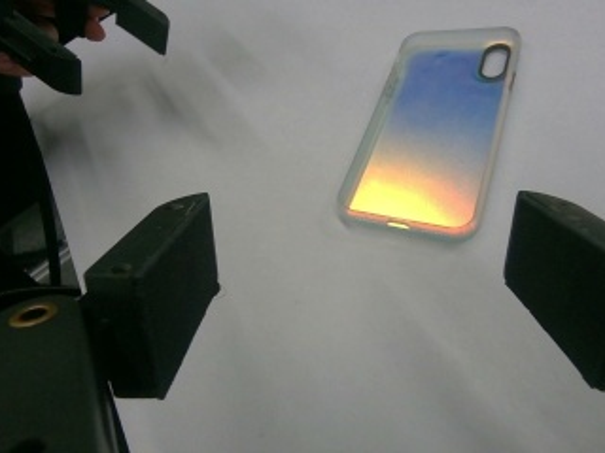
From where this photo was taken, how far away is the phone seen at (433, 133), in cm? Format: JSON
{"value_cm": 23.7}

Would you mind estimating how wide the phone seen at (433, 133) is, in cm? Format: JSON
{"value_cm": 7.8}

